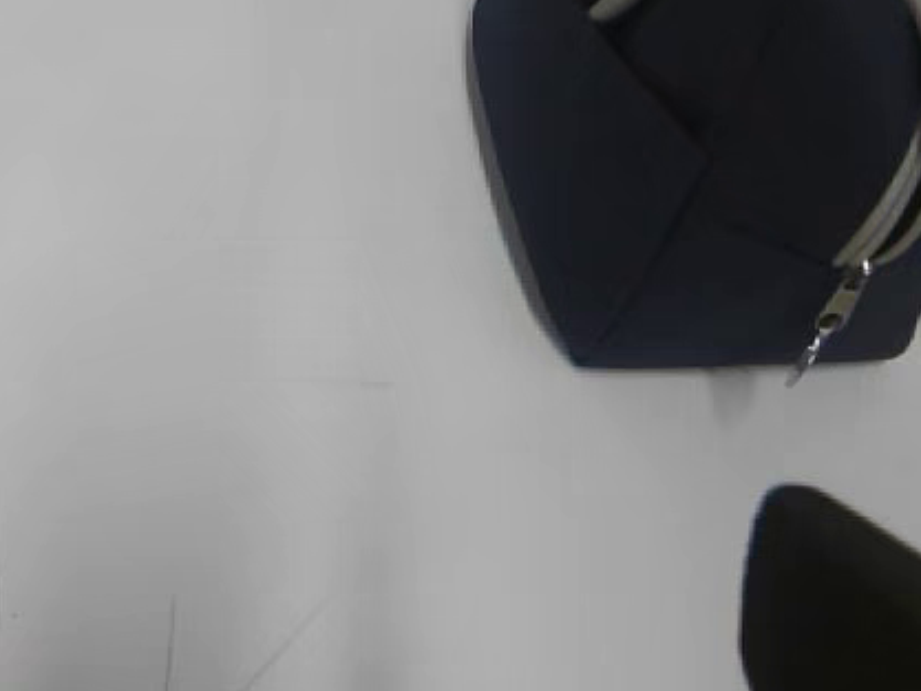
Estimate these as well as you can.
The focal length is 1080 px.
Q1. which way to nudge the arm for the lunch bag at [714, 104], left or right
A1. Right

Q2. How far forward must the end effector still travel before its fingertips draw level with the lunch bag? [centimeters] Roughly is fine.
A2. 19 cm

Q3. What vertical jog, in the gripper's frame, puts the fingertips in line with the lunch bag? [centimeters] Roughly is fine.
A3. Up by 2 cm

